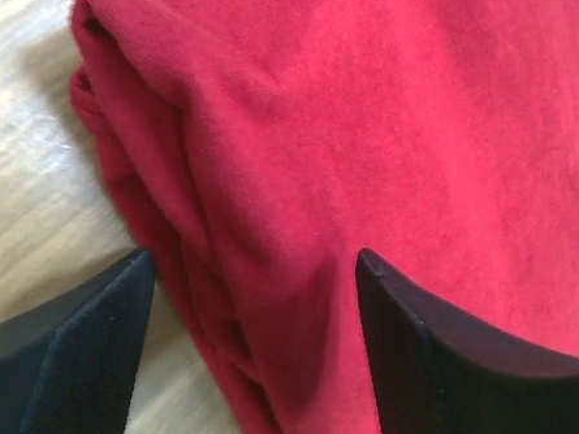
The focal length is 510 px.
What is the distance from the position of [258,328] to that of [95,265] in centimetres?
4.9

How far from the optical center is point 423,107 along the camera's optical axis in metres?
0.18

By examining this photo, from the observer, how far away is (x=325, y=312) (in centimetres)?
15.2

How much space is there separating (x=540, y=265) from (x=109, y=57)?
0.633 ft

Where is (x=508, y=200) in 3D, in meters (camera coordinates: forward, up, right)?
(0.209, 0.007, 0.089)

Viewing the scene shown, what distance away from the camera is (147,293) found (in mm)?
138

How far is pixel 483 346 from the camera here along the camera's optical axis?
0.08 m

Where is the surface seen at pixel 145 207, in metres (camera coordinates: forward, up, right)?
(0.143, 0.003, -0.041)

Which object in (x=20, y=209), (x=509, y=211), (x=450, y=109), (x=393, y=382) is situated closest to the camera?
(x=393, y=382)

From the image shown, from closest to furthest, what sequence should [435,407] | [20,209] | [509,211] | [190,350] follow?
[435,407] < [20,209] < [190,350] < [509,211]

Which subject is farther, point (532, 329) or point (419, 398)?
point (532, 329)

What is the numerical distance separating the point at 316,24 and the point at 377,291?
0.08 metres

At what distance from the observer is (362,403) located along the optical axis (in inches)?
6.61

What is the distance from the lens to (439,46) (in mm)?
181

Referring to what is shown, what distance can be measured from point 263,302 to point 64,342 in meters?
0.06

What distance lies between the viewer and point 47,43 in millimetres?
129

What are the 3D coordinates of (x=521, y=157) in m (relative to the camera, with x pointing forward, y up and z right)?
(0.211, 0.024, 0.095)

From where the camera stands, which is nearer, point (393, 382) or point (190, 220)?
point (393, 382)

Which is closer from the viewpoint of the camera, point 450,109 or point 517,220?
point 450,109

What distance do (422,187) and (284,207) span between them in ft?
0.20

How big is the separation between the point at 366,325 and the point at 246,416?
5.8cm

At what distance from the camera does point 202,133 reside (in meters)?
0.12

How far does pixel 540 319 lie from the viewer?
22.4 cm
